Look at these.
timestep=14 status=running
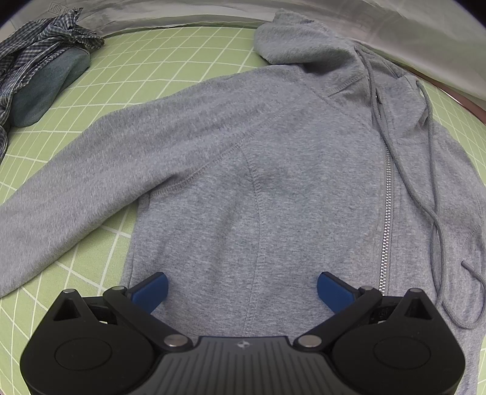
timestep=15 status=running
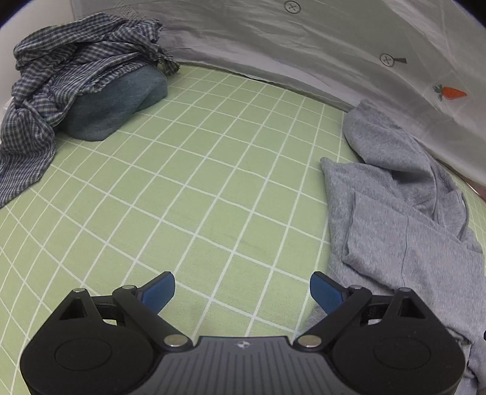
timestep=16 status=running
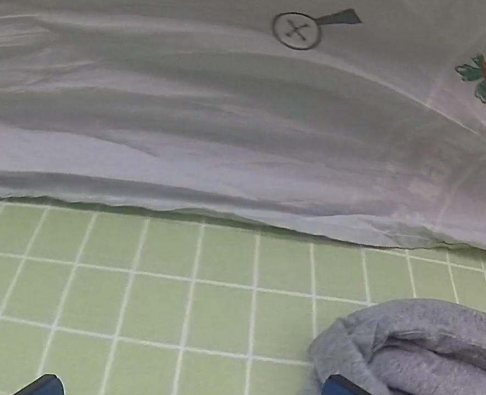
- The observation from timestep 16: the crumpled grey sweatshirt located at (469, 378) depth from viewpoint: 8 inches
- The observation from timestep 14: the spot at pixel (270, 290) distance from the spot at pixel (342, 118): 7 inches
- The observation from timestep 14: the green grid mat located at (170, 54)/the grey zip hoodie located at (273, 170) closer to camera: the grey zip hoodie
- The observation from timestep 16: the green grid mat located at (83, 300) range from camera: 9 inches
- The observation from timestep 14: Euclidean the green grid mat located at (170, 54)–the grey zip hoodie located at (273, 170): 10 inches
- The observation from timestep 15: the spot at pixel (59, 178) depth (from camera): 9 inches
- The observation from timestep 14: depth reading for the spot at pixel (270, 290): 6 inches
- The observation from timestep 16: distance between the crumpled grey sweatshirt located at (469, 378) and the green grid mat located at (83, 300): 9 inches
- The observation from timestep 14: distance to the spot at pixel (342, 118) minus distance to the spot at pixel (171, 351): 6 inches
